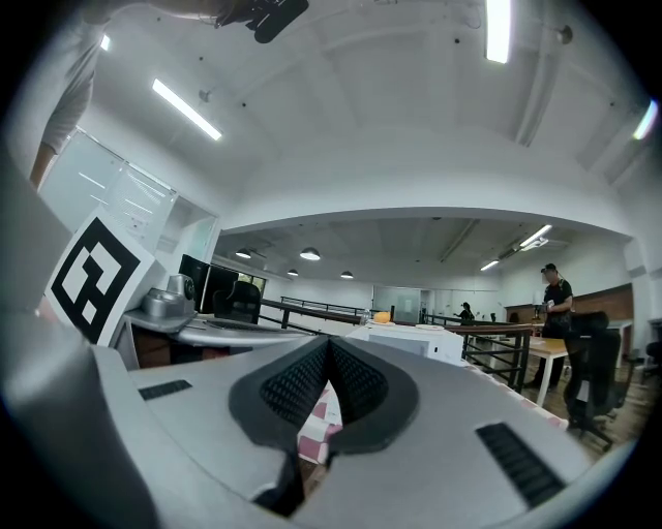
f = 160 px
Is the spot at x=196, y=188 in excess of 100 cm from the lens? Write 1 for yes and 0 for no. 1
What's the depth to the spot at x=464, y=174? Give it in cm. 136.8 cm
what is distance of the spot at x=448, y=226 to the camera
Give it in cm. 371.8 cm
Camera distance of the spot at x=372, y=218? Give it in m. 1.822 m
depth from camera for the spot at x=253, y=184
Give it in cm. 287.1 cm
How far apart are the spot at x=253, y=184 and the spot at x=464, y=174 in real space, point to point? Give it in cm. 360.2 cm
